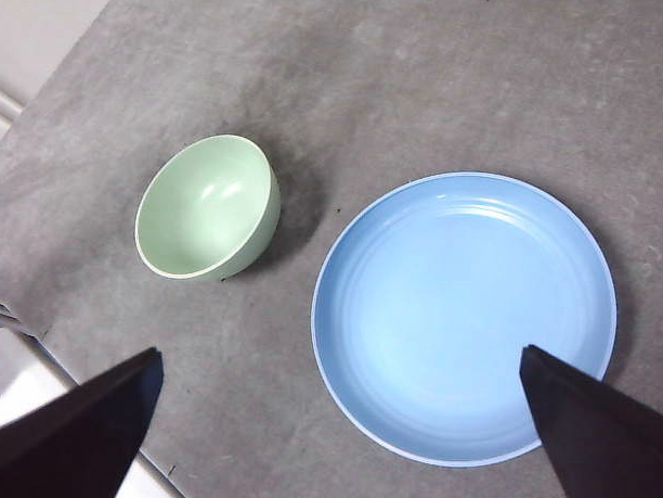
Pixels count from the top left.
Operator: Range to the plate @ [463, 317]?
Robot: approx. 33.9 cm
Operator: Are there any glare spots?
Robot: Yes, light reflects off the shiny insides of the green bowl and the blue plate.
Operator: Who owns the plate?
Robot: Can't tell from the photo.
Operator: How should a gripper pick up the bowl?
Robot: Pinch its rim gently, with one finger inside and one outside, then lift slowly.
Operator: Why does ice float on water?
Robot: Ice is less dense than liquid water because its molecules spread out as it freezes.
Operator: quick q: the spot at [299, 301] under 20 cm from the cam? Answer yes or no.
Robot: no
